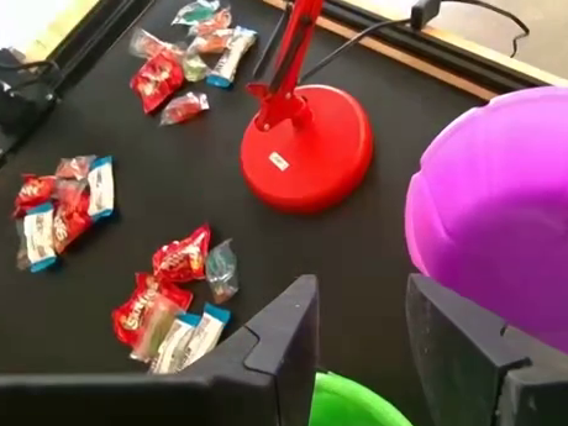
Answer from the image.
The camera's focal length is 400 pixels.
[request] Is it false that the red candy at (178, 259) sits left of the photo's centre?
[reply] No
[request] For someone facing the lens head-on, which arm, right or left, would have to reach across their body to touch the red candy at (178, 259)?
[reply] Left
